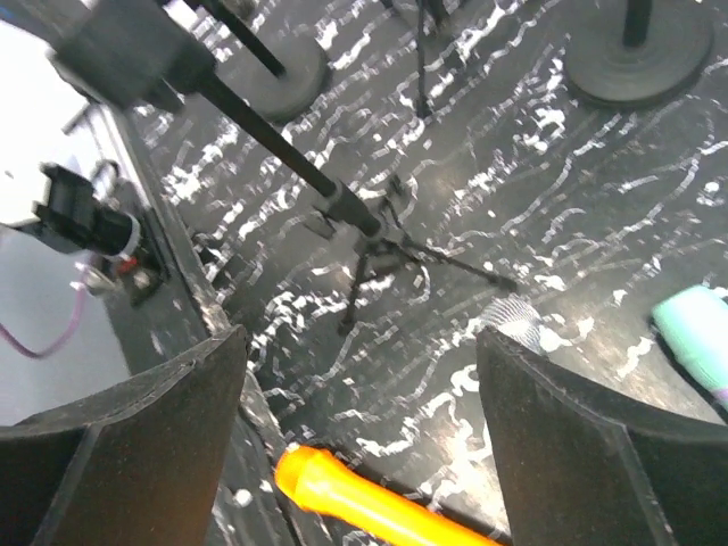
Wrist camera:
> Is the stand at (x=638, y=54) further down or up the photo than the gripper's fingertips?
Up
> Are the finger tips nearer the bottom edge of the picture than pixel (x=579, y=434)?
No
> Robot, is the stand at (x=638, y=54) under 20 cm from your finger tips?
No
